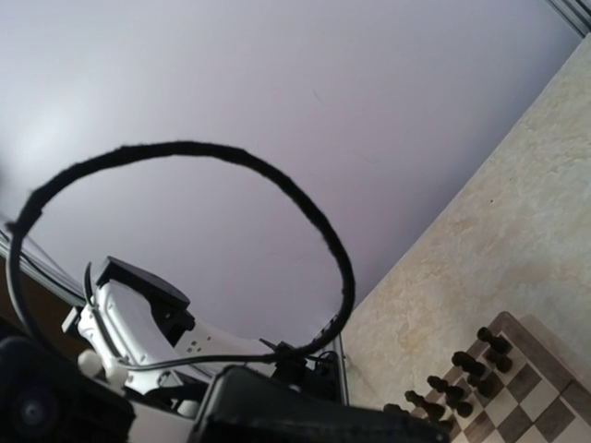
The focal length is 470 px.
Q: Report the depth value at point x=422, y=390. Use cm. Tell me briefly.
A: Point x=422, y=390 has a depth from the camera of 55.8 centimeters.
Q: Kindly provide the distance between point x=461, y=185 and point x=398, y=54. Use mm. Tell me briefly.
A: distance from point x=461, y=185 to point x=398, y=54 is roughly 265 millimeters
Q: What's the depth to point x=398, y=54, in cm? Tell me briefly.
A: The depth of point x=398, y=54 is 77.6 centimeters.
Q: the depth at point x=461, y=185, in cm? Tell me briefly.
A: Looking through the camera, point x=461, y=185 is about 84.7 centimeters away.
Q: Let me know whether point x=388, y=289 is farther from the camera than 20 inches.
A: yep
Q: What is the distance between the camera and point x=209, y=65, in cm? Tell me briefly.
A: Looking through the camera, point x=209, y=65 is about 78.5 centimeters away.
